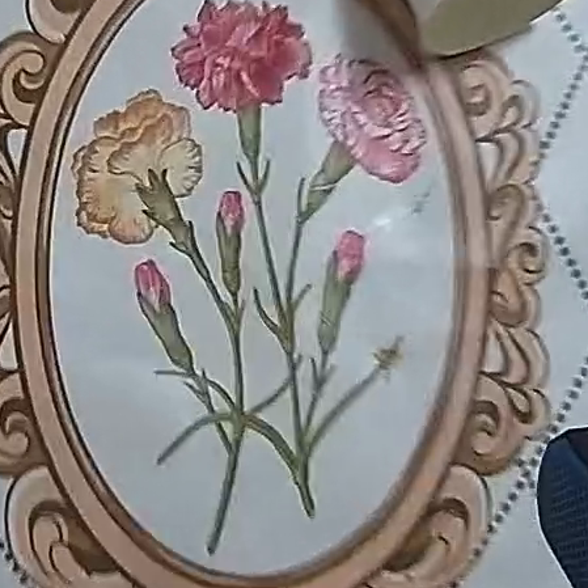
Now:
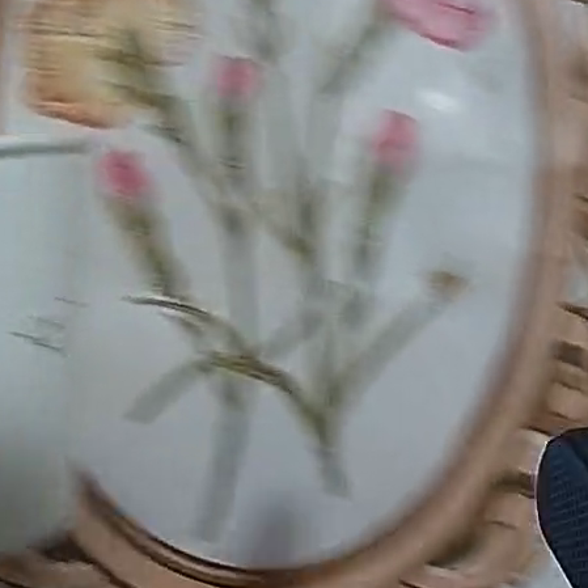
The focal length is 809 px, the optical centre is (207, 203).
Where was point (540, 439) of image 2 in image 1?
[467, 472]
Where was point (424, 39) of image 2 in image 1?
[371, 176]
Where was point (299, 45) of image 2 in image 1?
[276, 181]
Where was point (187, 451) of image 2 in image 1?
[197, 484]
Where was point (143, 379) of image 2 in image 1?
[168, 432]
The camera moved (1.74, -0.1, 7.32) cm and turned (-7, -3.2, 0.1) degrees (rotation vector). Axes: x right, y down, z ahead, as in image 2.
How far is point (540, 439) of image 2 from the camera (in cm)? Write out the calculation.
Match in image 1: (467, 472)
Lens distortion: too large to triangulate
Depth ≈ 20.3 cm
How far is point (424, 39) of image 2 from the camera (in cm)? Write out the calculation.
Match in image 1: (371, 176)
Lens distortion: too large to triangulate
Depth ≈ 20.8 cm
